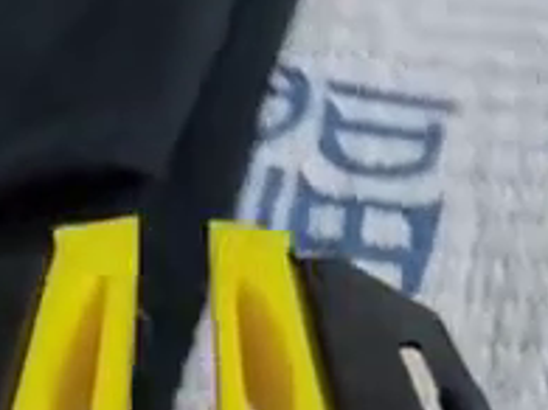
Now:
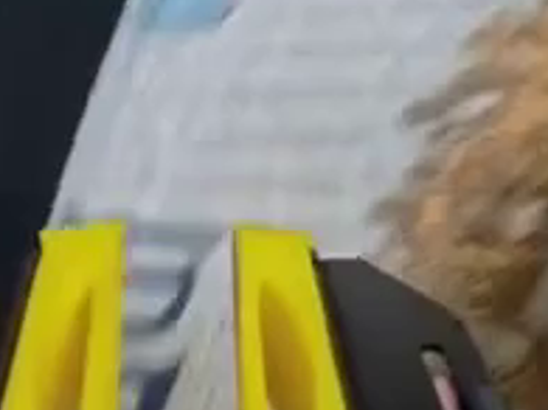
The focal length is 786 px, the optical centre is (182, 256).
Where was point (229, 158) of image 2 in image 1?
[455, 47]
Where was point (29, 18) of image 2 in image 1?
out of view
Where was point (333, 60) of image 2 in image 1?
out of view
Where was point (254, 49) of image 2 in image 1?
out of view
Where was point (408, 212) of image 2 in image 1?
out of view
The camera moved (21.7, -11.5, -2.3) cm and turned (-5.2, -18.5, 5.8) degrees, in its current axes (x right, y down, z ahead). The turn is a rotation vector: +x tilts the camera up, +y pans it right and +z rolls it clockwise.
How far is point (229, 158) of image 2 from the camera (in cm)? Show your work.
Match in image 1: (455, 47)
Lens distortion: too large to triangulate
Depth by eye ≈ 32.7 cm
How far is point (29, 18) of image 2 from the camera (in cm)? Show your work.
Match in image 1: out of view, so can't triangulate
Depth by eye ≈ 40.8 cm
